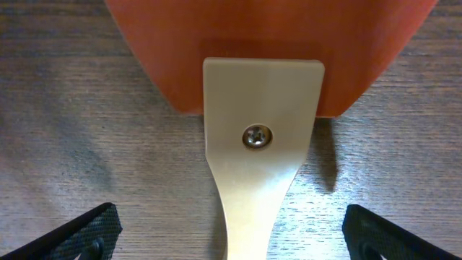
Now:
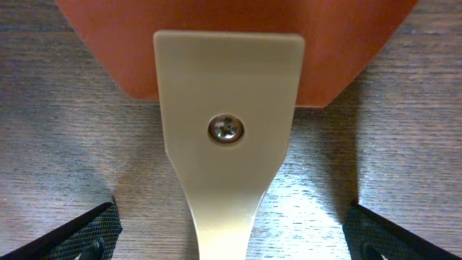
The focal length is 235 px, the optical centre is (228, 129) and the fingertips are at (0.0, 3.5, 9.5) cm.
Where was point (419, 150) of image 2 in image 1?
[417, 151]
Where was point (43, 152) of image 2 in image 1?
[89, 158]
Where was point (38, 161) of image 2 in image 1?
[83, 166]
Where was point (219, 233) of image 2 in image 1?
[246, 228]
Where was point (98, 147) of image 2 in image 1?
[138, 153]
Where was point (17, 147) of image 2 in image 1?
[67, 154]
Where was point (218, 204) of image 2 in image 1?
[246, 202]
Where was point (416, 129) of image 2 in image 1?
[414, 133]
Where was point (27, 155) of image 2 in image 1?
[74, 161]
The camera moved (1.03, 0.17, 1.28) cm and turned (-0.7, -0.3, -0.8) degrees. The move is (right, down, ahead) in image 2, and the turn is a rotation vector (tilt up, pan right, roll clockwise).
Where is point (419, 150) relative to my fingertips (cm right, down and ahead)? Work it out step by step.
In image 1: (417, 151)
Lens distortion: small
Corrected for the turn = (417, 151) rotated by (0.7, 0.3, 0.8) degrees = (419, 151)
Disparity in y = 151 - 150 = 1 px, too small to triangulate
Depth ≈ 8.2 cm
Right of the camera = (x - centre x) × depth / focal length = (419 - 228) × 8.2 / 235 = 6.7 cm
Down from the camera = (y - centre y) × depth / focal length = (150 - 129) × 8.2 / 235 = 0.7 cm
From the fingertips = (right, down, depth) - fingertips = (6.7, 0.7, 8.2) - (0.0, 3.5, 9.5) = (6.7, -2.8, -1.3) cm
Is that point where the fingertips would close? no
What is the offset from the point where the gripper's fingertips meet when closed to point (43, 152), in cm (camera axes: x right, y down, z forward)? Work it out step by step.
In image 1: (89, 158)
Lens distortion: small
Corrected for the turn = (89, 158) rotated by (0.7, 0.3, 0.8) degrees = (90, 153)
Disparity in x = 90 - 43 = 47 px
Pixels from centre = 90 - 228 = -138 px
Depth = (focal length × move right - pixels from centre × move ahead) / disparity = (235 × 1.03 - (-138) × 1.28) / 47 = (242.05 - (-176.64)) / 47 = 418.69 / 47 = 8.9 cm
Right of the camera = (x - centre x) × depth / focal length = (43 - 228) × 8.9 / 235 = -7.0 cm
Down from the camera = (y - centre y) × depth / focal length = (152 - 129) × 8.9 / 235 = 0.9 cm
From the fingertips = (right, down, depth) - fingertips = (-7.0, 0.9, 8.9) - (0.0, 3.5, 9.5) = (-7.0, -2.6, -0.6) cm
Is that point where the fingertips would close? no
